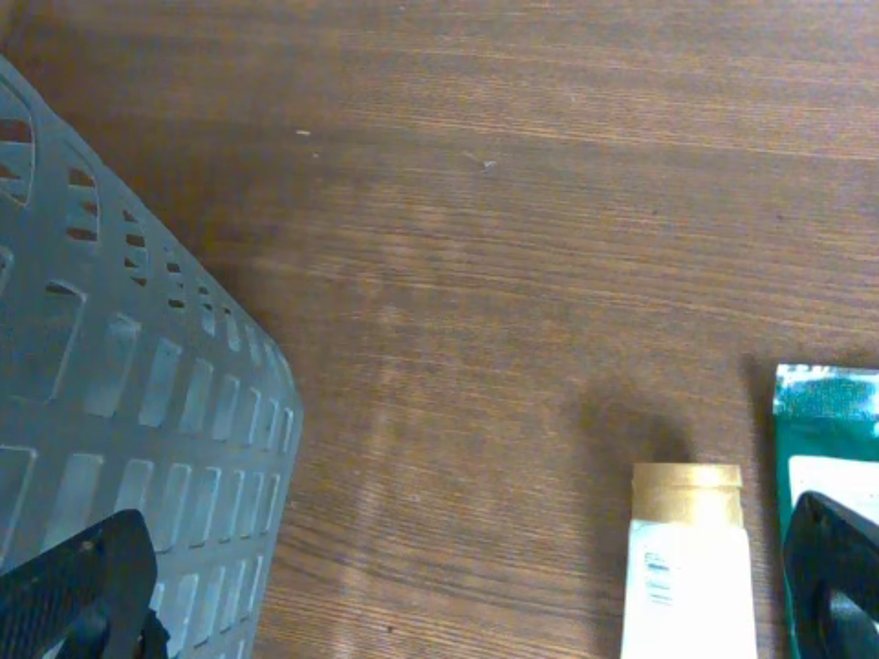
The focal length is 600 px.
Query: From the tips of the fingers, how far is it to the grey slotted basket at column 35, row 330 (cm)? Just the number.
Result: 10.5
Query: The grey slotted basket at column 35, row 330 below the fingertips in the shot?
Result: no
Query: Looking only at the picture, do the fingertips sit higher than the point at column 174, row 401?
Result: no
